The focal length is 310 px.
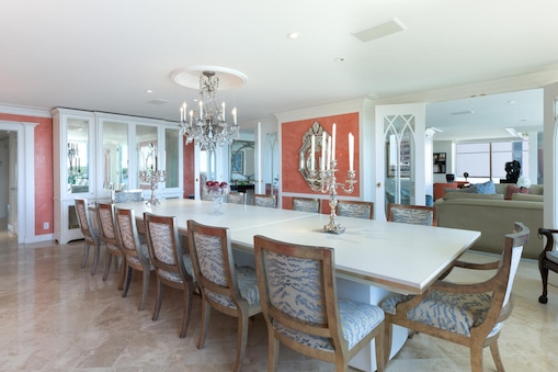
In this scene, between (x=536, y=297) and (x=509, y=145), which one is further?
(x=509, y=145)

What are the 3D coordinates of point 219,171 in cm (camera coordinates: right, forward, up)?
(-168, 850, 41)

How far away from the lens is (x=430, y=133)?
8.52m

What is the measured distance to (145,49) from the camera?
8.69ft

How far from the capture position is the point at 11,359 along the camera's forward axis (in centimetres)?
195

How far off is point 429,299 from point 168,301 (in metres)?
2.24

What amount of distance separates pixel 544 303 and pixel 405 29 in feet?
8.74

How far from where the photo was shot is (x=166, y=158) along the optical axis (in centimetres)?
654

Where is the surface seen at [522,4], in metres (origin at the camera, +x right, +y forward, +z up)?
(1.60, 2.04, 1.20)

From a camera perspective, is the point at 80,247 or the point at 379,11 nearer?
the point at 379,11

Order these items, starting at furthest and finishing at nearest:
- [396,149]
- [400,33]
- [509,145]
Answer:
[509,145], [396,149], [400,33]

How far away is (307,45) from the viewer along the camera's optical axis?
2650 mm

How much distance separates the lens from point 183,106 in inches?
123

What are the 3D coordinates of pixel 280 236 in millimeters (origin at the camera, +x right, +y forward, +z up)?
(2, 2145, -346)

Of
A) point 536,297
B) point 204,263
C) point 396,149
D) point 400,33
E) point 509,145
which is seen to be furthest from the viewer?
point 509,145

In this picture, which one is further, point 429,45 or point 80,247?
point 80,247

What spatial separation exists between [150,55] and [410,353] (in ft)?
10.4

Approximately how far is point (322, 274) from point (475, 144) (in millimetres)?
12625

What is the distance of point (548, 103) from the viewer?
3.36m

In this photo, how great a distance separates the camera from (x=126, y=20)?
2.11 metres

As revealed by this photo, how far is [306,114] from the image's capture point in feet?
18.3

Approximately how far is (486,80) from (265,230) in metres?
3.52

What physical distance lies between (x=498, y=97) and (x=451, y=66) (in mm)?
2255
